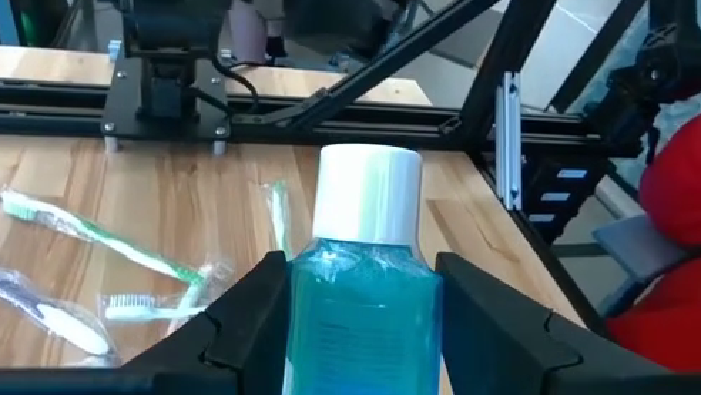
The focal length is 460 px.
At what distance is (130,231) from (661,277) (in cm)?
71.8

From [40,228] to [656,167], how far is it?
0.774 meters

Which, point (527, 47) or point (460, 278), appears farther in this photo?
point (527, 47)

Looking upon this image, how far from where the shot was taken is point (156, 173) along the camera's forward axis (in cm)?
44.0

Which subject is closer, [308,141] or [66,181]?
[66,181]

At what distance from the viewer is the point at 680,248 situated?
72.1 cm

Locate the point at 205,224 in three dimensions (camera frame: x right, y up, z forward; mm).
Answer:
(-130, -24, 405)

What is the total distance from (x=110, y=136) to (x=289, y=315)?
41.6cm

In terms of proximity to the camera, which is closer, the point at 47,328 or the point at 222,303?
the point at 222,303

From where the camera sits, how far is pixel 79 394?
33mm

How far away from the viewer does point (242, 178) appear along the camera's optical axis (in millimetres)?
463

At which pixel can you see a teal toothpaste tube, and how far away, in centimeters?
(361, 327), 9.1 centimeters

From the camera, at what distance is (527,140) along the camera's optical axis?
0.628 m

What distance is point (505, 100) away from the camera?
53.7 cm

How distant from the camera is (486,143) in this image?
0.593 m

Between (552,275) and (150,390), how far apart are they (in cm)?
48.1

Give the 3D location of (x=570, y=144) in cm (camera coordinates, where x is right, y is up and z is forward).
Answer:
(29.6, 7.1, 64.5)

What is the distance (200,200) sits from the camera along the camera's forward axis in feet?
1.395
